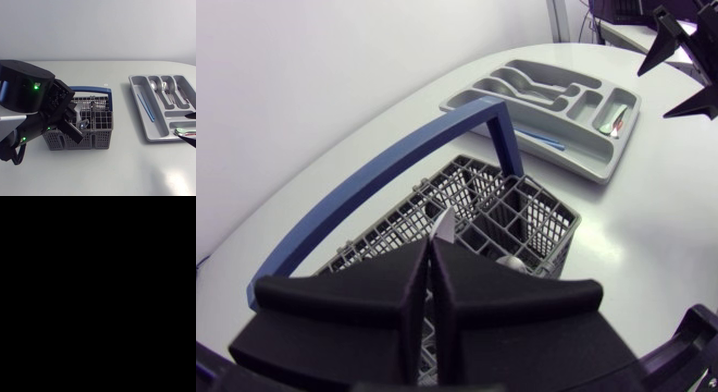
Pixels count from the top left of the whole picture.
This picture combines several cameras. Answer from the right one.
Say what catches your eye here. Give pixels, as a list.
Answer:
- blue handle (386, 176)

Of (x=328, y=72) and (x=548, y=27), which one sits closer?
(x=328, y=72)

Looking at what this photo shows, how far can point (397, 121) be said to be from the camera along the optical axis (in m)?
0.61

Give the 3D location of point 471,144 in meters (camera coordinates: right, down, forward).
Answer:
(0.029, -0.100, 0.471)

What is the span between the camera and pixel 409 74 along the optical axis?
697 mm

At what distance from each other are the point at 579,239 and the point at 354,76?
2.174ft

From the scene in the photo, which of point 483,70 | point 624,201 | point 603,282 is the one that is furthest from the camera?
point 483,70

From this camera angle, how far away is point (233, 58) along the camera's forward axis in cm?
33.7

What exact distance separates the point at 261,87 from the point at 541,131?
662 mm

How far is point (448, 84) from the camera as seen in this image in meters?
0.69

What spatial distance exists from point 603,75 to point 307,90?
79.9 centimetres

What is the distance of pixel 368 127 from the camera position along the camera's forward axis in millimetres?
648

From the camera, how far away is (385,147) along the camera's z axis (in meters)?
0.55

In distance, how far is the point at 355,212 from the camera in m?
0.43

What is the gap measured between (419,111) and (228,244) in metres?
0.69

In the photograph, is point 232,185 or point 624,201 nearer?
point 624,201

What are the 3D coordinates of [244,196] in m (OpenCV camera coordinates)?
(-0.602, 0.015, 0.512)

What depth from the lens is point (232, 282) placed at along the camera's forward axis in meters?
0.38
